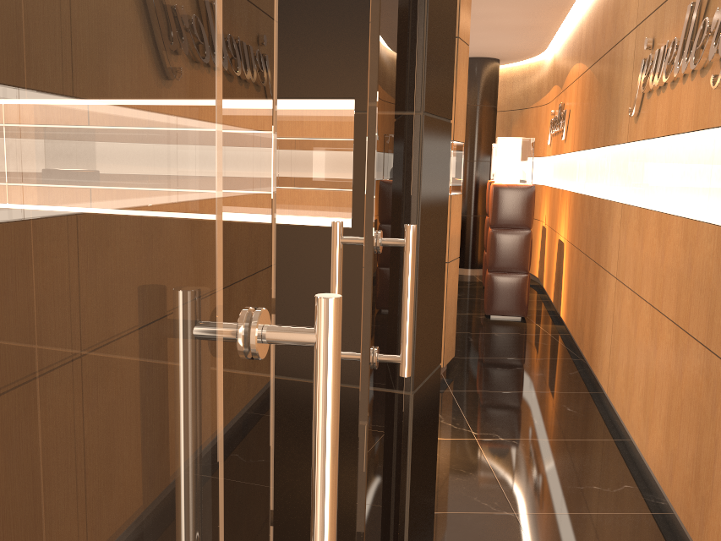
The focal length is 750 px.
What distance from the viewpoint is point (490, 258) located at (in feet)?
27.1

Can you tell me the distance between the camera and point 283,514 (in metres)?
2.60

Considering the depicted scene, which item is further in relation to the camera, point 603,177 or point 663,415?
point 603,177

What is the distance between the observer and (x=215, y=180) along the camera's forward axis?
554 millimetres

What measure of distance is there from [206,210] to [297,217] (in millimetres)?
1918

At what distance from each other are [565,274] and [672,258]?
13.6 feet

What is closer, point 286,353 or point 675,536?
point 286,353

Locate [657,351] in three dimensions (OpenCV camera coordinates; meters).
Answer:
(1.57, 0.43, 3.93)

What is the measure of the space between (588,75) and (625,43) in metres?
1.73

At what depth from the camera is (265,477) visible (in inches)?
28.9

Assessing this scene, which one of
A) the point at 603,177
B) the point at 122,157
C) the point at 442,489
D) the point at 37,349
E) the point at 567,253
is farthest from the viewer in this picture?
the point at 567,253

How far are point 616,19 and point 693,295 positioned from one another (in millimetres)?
3072

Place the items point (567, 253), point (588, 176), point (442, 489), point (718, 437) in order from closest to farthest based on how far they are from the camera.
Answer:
point (718, 437) < point (442, 489) < point (588, 176) < point (567, 253)

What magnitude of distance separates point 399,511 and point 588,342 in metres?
4.10

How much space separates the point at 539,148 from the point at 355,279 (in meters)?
9.25

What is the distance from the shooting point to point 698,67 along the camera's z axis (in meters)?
3.35

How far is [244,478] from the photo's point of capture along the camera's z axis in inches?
26.0

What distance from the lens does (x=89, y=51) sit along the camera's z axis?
0.37 m

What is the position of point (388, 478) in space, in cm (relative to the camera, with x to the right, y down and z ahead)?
(7, 56, 200)

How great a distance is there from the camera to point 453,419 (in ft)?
16.2

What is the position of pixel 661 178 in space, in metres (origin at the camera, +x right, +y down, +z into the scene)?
(1.64, -0.50, 4.05)

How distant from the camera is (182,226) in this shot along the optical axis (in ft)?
1.62

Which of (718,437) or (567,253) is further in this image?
(567,253)
